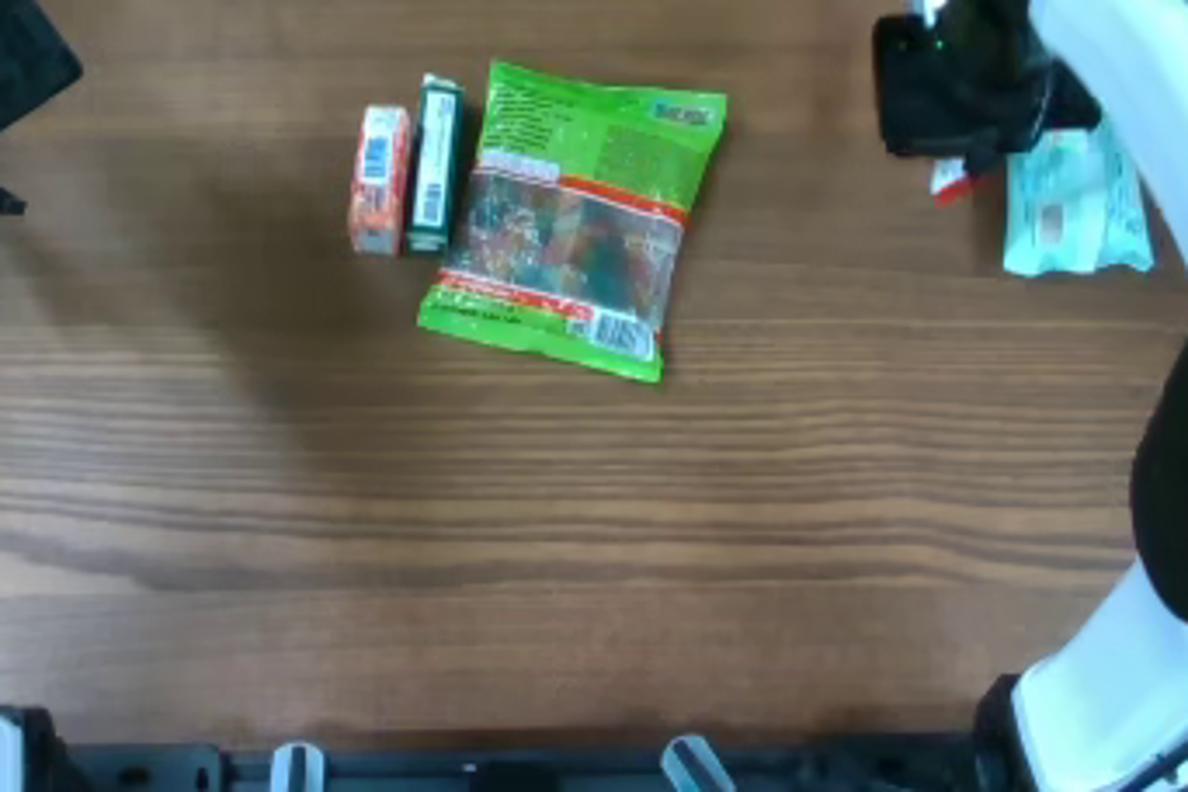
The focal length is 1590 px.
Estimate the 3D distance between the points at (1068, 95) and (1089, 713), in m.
0.295
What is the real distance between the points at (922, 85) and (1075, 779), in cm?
32.3
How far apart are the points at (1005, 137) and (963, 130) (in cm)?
3.1
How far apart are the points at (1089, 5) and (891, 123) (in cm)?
20.4
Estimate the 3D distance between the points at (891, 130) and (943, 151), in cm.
3.5
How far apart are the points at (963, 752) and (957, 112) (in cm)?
29.7
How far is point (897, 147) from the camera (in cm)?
78.4
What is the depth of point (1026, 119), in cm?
76.5
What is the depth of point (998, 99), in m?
0.739
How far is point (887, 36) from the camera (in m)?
0.788
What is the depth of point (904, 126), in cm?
77.3
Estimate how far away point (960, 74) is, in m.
0.734
